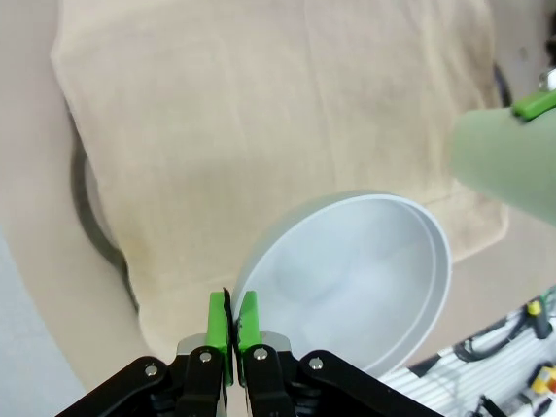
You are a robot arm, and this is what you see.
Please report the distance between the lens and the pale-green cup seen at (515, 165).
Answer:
About 17.5 cm.
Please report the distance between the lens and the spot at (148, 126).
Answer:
About 27.1 cm.
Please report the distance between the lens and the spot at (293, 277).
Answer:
About 17.1 cm.
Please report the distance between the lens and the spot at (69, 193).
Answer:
About 27.4 cm.
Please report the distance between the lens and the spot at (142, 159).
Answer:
About 27.7 cm.
